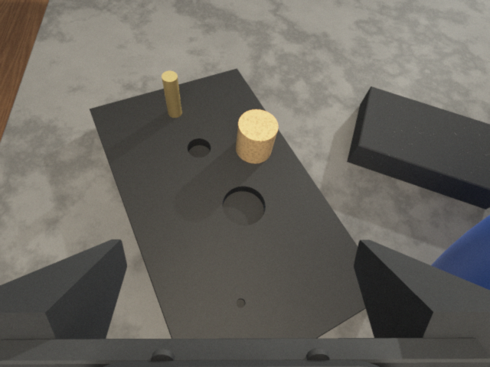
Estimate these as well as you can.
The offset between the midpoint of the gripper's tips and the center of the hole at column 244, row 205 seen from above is 0.052 meters.
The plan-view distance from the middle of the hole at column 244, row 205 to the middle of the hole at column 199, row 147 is 0.054 meters.
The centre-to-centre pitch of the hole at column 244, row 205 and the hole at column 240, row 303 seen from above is 0.060 meters.
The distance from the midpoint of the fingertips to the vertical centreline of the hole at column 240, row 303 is 0.010 meters.
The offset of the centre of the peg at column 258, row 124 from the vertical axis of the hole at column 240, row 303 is 0.106 meters.
